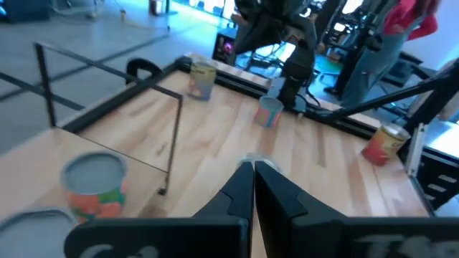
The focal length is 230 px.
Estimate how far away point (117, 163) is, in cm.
27.4
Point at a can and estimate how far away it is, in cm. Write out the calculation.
Position in the image: (391, 136)
Edge pixels: (371, 162), (399, 126)
Size in the image = √((399 − 371)² + (162 − 126)²) = 46 px
Actual size ≈ 11.2 cm
Depth = focal length × actual size ÷ size in the image = 230 × 11.2 ÷ 46 = 56.0 cm
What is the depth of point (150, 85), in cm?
28.2
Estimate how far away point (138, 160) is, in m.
0.36
